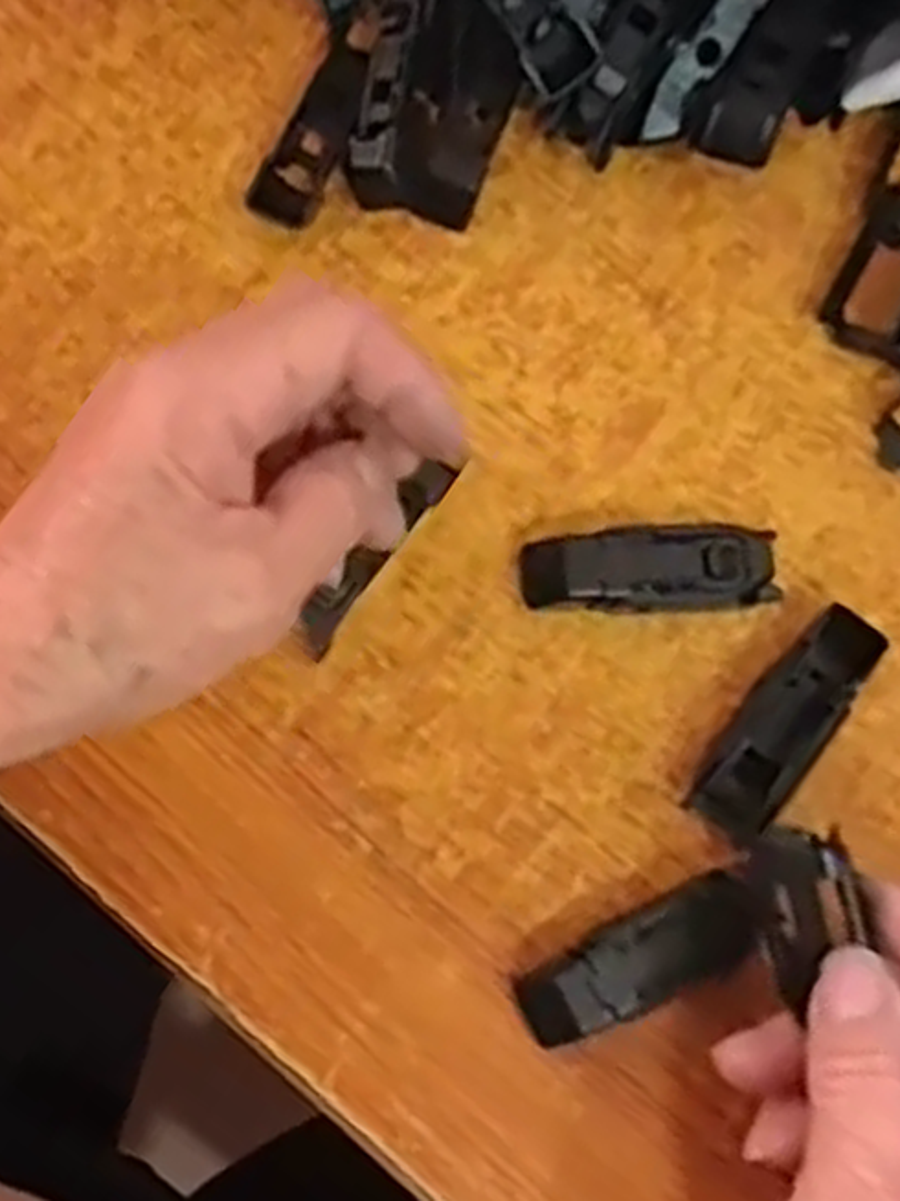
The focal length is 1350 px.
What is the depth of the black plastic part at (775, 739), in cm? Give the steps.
Endpoints: (861, 618), (712, 824)
Physical size ≈ 6.7 cm
Apparent size = sqrt((861 - 712)^2 + (824 - 618)^2) = 254 px
Distance from the camera = focal length * physical size / apparent size = 1350 * 6.7 / 254 = 35.6 cm
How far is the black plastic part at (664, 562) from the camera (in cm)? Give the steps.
Endpoints: (519, 574), (774, 564)
Physical size ≈ 6.8 cm
Apparent size = sqrt((774 - 519)^2 + (574 - 564)^2) = 255 px
Distance from the camera = focal length * physical size / apparent size = 1350 * 6.8 / 255 = 36.0 cm
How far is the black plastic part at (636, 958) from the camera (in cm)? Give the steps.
Endpoints: (524, 1021), (757, 899)
Physical size ≈ 6.6 cm
Apparent size = sqrt((757 - 524)^2 + (1021 - 899)^2) = 263 px
Distance from the camera = focal length * physical size / apparent size = 1350 * 6.6 / 263 = 33.9 cm
